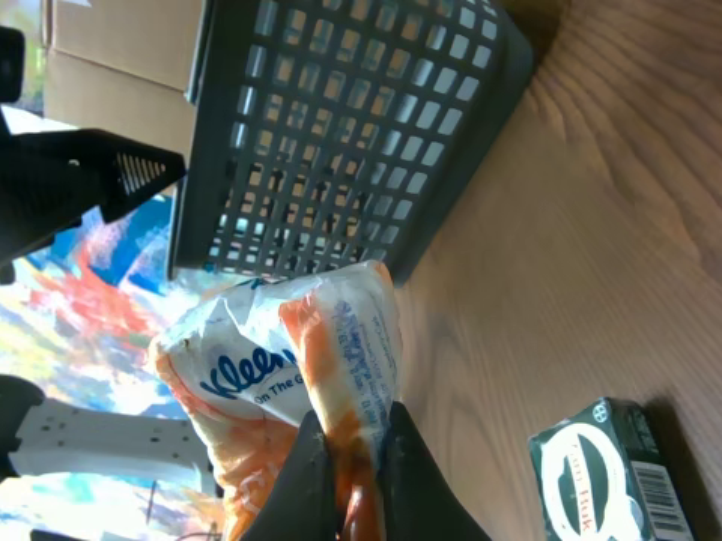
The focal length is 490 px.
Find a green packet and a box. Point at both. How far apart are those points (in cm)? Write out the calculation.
Green packet: pixel (608, 495), depth ≈ 21.3 cm
Box: pixel (121, 42), depth ≈ 80.4 cm
Gap in the image plane ≈ 67.7 cm
Depth gap = 80.4 − 21.3 = 59.1 cm
Straight-line distance = √(gap in the image plane² + depth gap²) = √(67.7² + 59.1²) = 89.9 cm
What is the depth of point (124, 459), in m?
0.48
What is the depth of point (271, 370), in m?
0.10
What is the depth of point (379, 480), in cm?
7.8
